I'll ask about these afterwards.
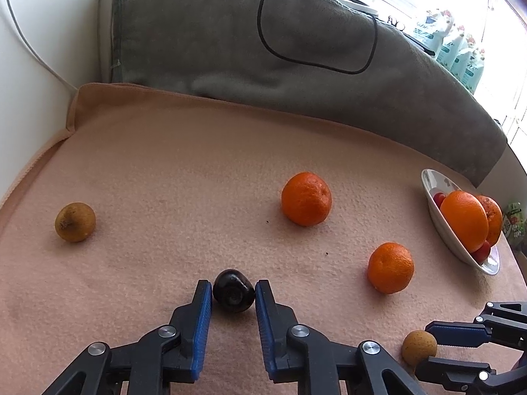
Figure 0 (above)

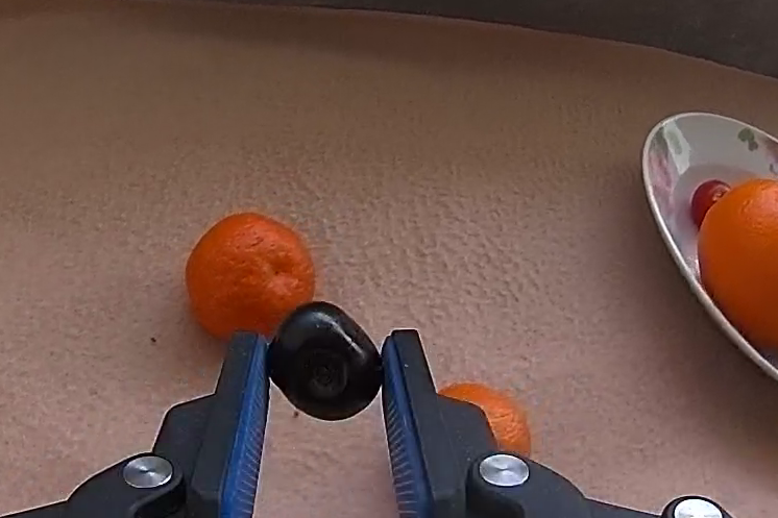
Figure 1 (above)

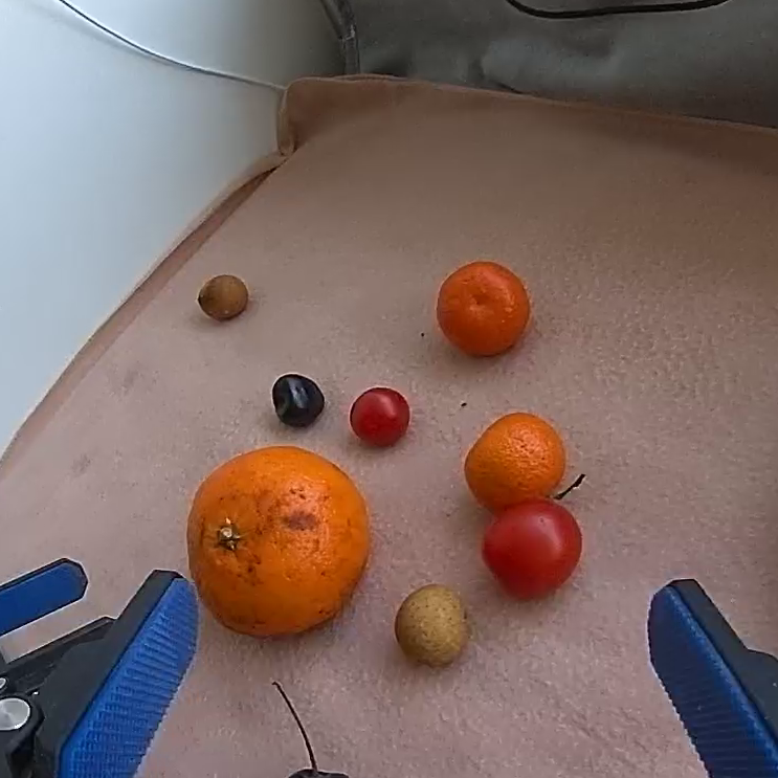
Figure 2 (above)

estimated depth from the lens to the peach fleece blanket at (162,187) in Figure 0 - 180 millimeters
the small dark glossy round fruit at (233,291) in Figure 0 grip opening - 20 millimeters
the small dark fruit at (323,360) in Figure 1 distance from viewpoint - 117 millimeters
